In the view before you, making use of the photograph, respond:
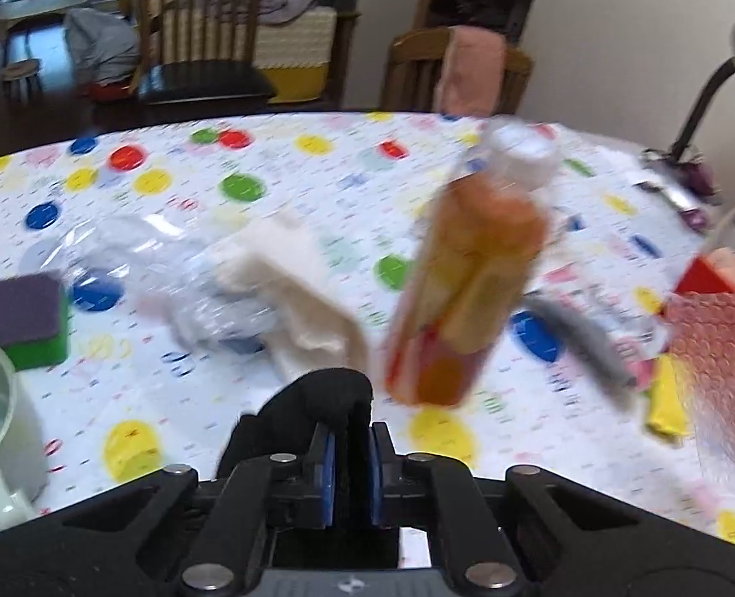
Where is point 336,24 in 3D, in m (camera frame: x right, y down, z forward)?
(-0.122, -1.159, 1.801)

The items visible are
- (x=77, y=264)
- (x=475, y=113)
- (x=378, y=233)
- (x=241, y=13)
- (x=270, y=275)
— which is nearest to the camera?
(x=270, y=275)

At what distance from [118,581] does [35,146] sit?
2393mm

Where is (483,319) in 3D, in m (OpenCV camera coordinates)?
(0.063, 0.011, 0.256)

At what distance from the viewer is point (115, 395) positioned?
27.5 cm

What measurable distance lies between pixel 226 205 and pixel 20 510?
0.328 m

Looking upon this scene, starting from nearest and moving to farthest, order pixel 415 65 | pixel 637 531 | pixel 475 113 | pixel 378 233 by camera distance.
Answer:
pixel 637 531 → pixel 378 233 → pixel 415 65 → pixel 475 113

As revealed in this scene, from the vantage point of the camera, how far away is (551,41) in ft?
3.485

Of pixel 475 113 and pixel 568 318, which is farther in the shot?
pixel 475 113

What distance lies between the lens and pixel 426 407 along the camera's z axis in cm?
31.7

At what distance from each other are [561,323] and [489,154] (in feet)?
0.776

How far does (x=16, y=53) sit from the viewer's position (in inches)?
90.54

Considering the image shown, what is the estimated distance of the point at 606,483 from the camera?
0.969 ft

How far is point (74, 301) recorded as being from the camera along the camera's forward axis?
1.048 ft

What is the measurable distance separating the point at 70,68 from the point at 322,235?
3.046 m

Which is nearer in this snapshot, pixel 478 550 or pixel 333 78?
pixel 478 550

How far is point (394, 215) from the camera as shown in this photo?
1.527ft

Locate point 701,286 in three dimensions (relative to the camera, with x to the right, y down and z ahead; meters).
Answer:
(0.289, -0.013, 0.345)

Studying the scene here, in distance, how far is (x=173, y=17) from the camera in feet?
4.629

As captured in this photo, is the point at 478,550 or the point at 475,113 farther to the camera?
the point at 475,113

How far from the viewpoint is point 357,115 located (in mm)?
616

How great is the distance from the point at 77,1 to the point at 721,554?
3.354 metres

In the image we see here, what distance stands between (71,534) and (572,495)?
0.088 meters
